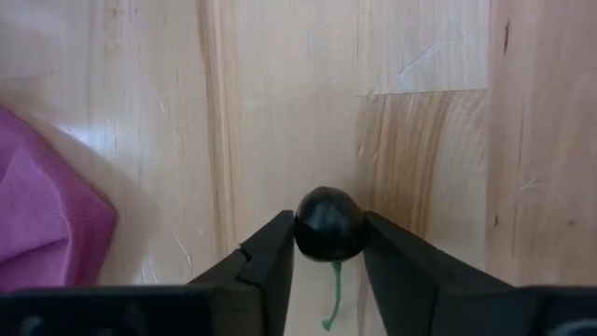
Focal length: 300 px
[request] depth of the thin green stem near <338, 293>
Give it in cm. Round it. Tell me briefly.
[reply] The depth of the thin green stem near <338, 293> is 12 cm.
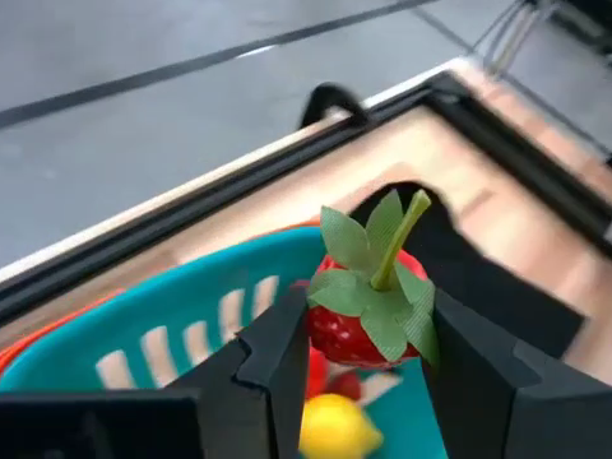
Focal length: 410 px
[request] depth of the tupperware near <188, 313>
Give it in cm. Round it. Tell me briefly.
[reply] The depth of the tupperware near <188, 313> is 25 cm.
